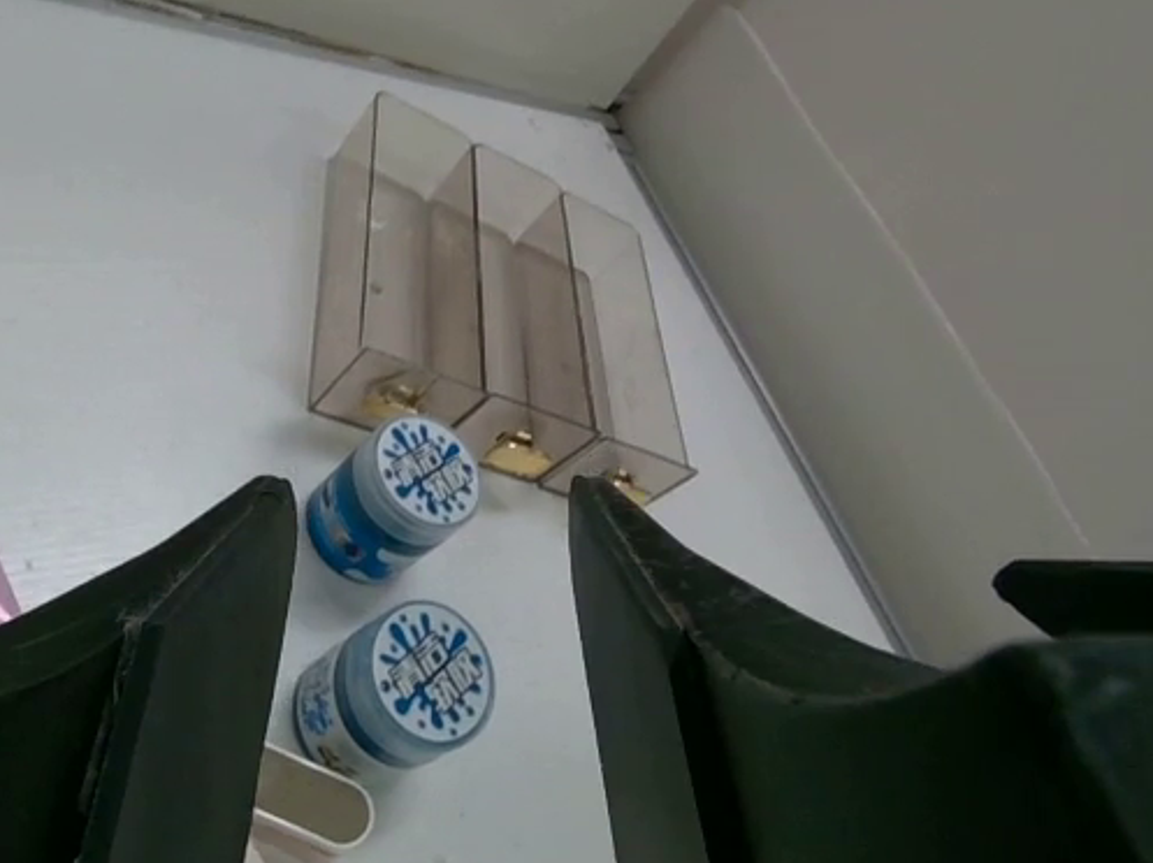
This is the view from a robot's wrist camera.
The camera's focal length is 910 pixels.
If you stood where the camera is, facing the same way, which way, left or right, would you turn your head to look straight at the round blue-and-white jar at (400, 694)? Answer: left
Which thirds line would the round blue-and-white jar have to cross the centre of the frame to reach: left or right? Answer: right
